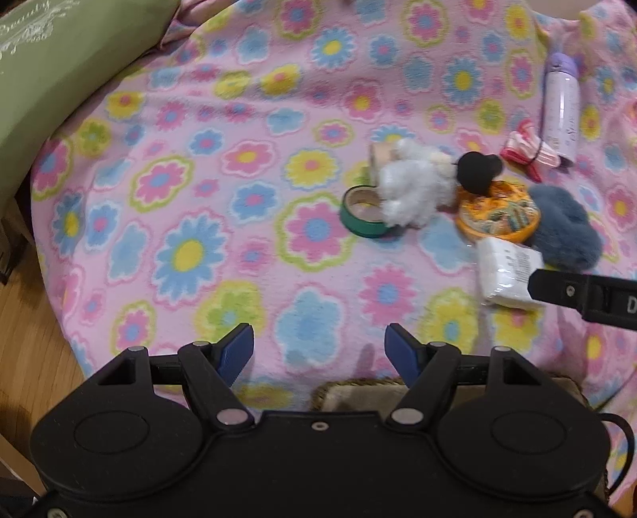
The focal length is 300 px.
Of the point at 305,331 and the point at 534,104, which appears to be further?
the point at 534,104

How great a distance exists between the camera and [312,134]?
32.6cm

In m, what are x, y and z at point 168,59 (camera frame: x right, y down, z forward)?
(-0.246, -0.321, 0.349)

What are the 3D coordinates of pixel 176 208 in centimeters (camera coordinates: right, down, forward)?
(-13.4, -4.7, 24.7)

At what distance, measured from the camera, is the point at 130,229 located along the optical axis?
23.5cm

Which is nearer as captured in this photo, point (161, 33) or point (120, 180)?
point (120, 180)

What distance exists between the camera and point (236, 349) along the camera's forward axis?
4.56 inches

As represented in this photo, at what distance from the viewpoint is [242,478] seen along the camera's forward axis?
42 mm

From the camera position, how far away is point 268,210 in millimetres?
251

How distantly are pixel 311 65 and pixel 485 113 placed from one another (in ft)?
0.850

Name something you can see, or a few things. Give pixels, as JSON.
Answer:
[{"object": "green cushion", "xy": [60, 60]}]

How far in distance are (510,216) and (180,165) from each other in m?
0.319

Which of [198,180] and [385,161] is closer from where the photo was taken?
[385,161]

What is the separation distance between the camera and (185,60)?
1.155ft

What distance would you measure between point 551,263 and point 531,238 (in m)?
0.034

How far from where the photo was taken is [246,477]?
0.138 ft

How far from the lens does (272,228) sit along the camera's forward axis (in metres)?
0.240

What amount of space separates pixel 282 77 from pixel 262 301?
0.302 m
